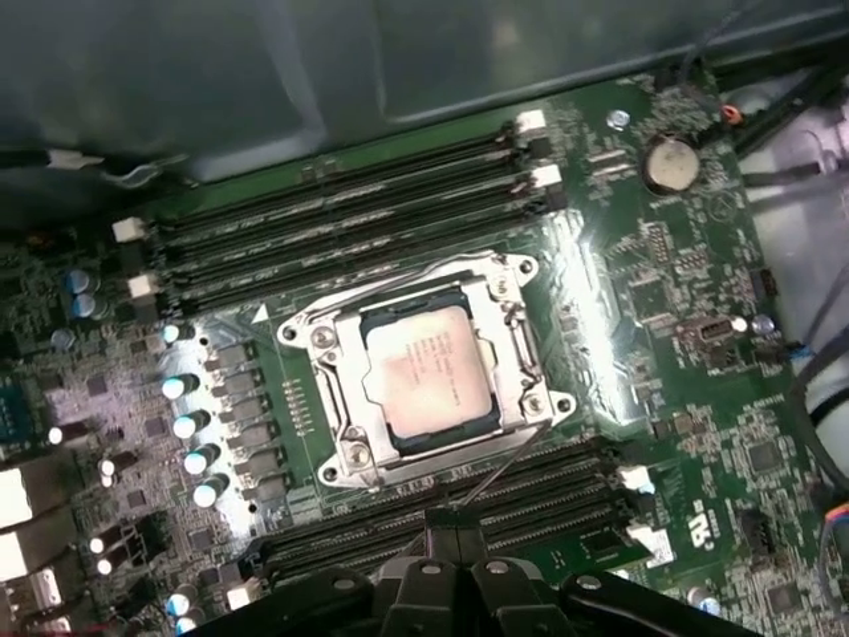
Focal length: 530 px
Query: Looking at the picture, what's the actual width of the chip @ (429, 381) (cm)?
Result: About 4.4 centimeters, judging by the image.
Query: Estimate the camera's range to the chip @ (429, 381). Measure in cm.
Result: It's 19.5 centimeters away.
